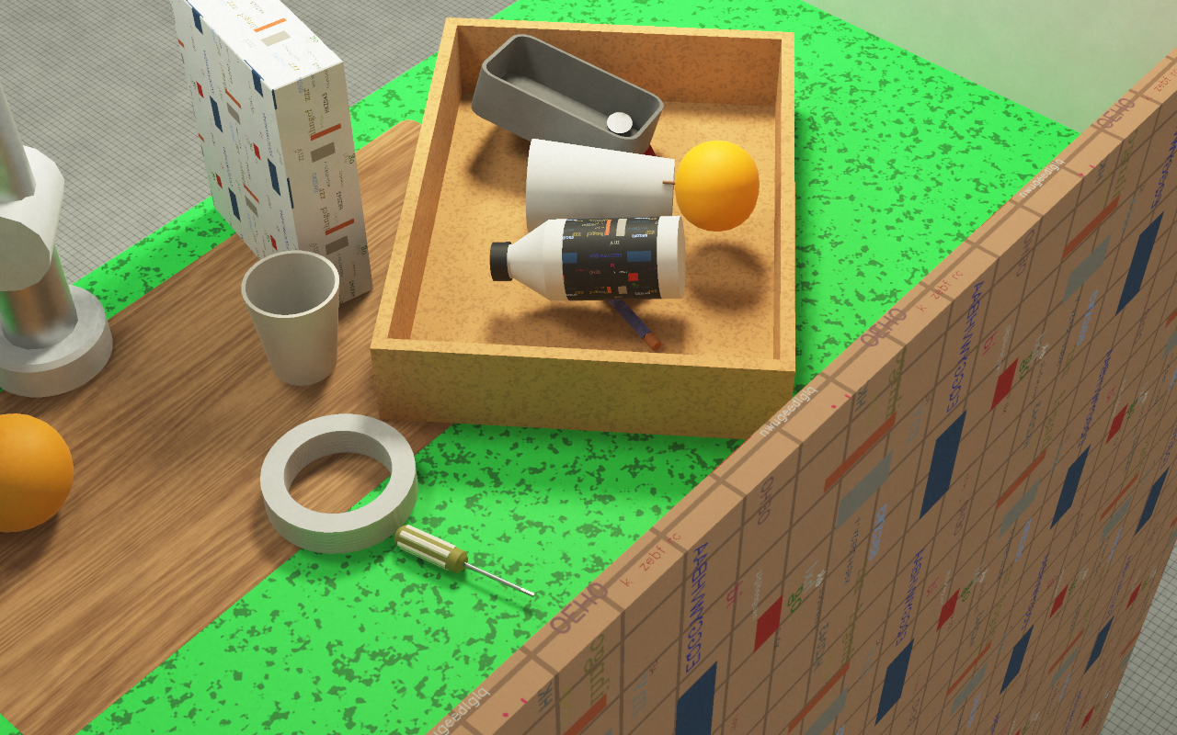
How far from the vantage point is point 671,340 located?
1331mm

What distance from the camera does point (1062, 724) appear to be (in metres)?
1.760

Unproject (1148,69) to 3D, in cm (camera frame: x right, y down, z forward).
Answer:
(45.9, -24.5, 142.2)

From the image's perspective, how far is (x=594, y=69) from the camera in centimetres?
147.1

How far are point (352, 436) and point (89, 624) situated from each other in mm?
222

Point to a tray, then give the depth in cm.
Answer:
(565,91), 149.3 cm

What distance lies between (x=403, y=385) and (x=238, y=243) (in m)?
0.250

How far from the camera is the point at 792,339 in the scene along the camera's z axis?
1231 mm

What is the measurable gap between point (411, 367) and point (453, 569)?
0.509 ft

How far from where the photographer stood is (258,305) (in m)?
1.287

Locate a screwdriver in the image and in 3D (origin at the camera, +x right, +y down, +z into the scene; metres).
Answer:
(441,553), at (-0.099, 0.126, 1.175)

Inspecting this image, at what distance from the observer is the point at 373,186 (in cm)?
146.1

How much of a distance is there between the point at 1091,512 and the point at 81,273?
1738mm

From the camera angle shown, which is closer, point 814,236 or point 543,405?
point 543,405

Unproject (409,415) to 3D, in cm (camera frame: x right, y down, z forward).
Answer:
(-13.2, 3.6, 127.6)

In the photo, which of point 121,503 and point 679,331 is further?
point 679,331

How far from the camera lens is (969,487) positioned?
3.438ft

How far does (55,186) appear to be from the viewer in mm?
1234

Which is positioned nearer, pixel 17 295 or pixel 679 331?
pixel 17 295
